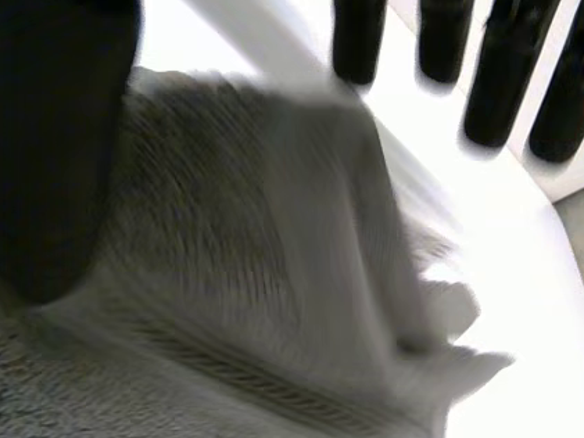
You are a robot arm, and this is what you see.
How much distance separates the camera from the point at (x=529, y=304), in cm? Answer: 50.8 cm
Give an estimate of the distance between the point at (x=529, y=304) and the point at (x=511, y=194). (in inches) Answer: 7.4 in
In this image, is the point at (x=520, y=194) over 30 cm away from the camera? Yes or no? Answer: Yes
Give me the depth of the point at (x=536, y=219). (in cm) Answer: 68.9 cm
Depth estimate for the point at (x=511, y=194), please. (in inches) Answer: 25.7 in
